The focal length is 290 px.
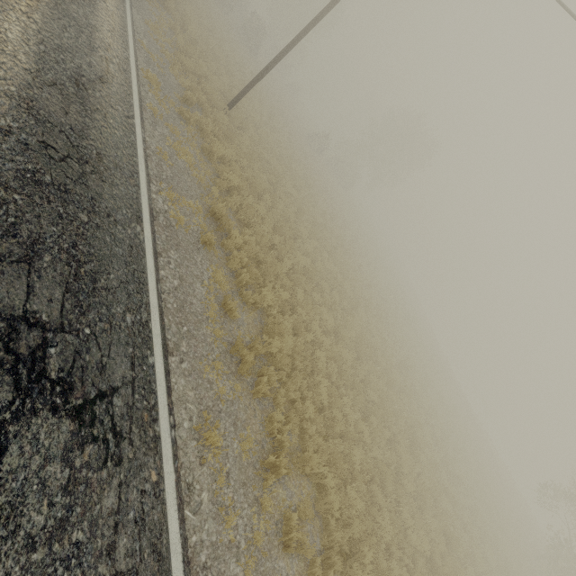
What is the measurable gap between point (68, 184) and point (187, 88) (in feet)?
32.2

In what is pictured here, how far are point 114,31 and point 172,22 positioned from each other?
739 centimetres

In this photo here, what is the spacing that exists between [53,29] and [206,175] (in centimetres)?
460

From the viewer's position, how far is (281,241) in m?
11.9

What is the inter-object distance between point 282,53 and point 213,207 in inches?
367

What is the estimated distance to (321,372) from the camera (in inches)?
366

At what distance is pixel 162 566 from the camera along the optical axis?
3443mm

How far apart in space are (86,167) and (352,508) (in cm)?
963

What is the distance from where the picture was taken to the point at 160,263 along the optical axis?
236 inches

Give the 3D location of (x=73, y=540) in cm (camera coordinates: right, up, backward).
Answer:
(-217, -255, -291)

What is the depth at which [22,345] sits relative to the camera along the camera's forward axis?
3322 mm

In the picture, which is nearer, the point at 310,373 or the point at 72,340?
the point at 72,340

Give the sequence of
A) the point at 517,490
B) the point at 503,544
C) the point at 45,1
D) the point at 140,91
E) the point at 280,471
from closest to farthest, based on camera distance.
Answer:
the point at 280,471
the point at 45,1
the point at 140,91
the point at 503,544
the point at 517,490

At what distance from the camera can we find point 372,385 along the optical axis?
38.8 feet

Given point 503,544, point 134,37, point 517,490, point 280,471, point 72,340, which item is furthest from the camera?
point 517,490

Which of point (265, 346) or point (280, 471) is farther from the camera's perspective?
point (265, 346)

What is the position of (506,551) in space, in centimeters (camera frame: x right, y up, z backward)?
(1210, -1459, -1596)

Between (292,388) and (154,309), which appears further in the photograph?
(292,388)

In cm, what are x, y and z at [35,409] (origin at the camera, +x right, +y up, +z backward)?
(-276, -133, -315)

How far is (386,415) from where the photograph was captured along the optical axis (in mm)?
11516

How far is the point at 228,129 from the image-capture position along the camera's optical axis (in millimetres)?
14125

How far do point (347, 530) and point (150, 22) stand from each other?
19.4 metres
